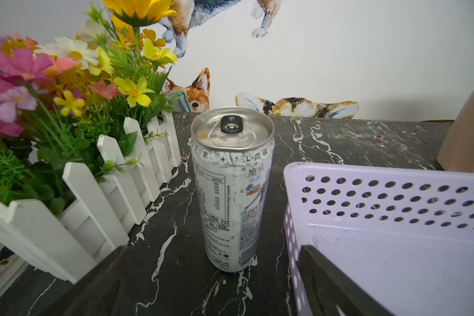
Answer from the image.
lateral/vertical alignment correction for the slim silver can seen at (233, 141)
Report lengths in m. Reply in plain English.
Aiming the tool tip at the slim silver can without moving forward requires 0.010 meters to the right and 0.047 meters up.
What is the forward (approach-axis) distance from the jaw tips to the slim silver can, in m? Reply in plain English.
For the fingertips to be even with the slim silver can, the arm must advance 0.036 meters.
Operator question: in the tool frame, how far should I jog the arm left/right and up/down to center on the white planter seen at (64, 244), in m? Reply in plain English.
The sideways and vertical offset from the gripper's axis to the white planter seen at (64, 244) is 0.119 meters to the left and 0.033 meters down.
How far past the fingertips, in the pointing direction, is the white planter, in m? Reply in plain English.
For the fingertips to be even with the white planter, the arm must advance 0.032 meters.
